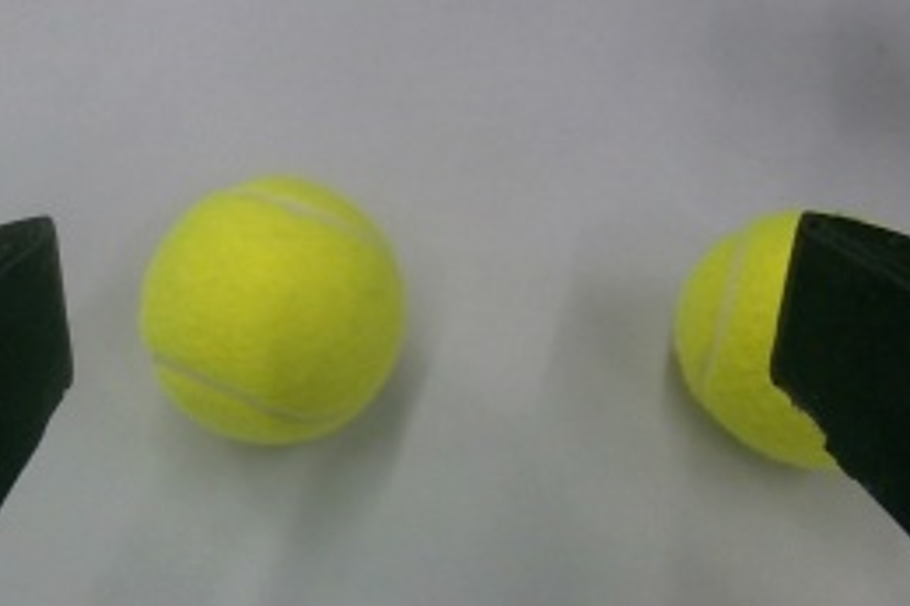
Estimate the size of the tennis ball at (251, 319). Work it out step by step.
Actual size ≈ 6.2 cm
Edge pixels: (152, 353), (398, 271)
Apparent size = √((398 − 152)² + (353 − 271)²) = 259 px
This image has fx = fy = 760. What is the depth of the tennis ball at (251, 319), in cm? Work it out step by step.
Distance = focal length × actual size ÷ apparent size = 760 × 6.2 ÷ 259 = 18.2 cm
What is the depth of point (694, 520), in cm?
20.0
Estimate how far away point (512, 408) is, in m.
0.218
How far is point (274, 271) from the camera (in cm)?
16.9
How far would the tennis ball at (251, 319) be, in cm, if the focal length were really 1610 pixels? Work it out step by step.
Distance = focal length × actual size ÷ apparent size = 1610 × 6.2 ÷ 259 = 38.5 cm
